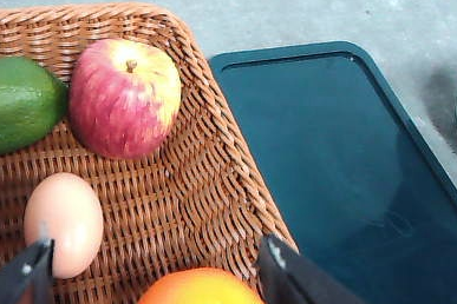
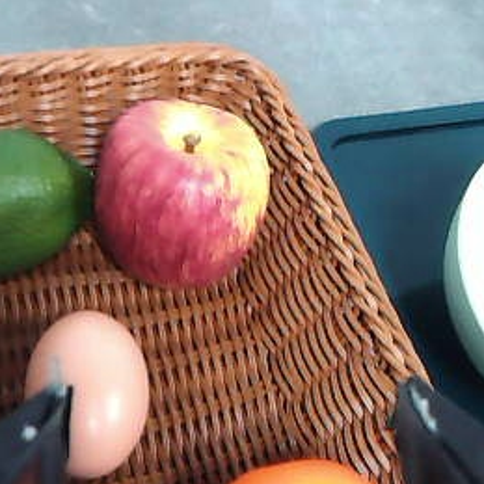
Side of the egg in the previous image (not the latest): left.
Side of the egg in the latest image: left.
